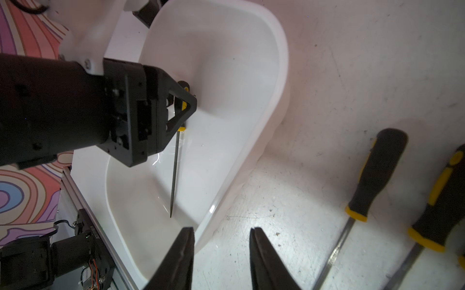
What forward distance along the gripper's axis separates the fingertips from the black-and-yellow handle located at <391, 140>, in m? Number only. 0.033
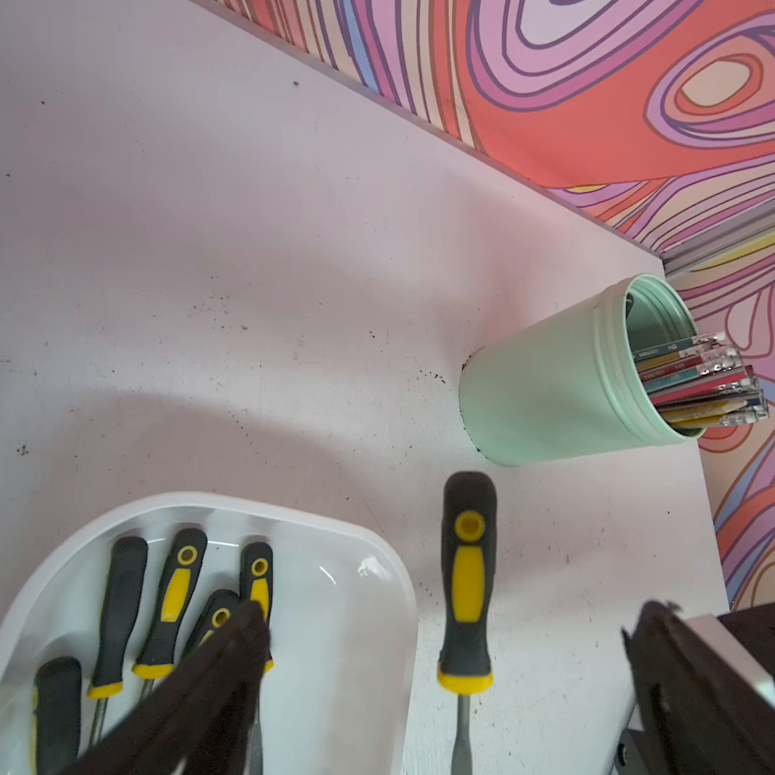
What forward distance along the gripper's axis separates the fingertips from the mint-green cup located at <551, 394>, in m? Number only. 0.193
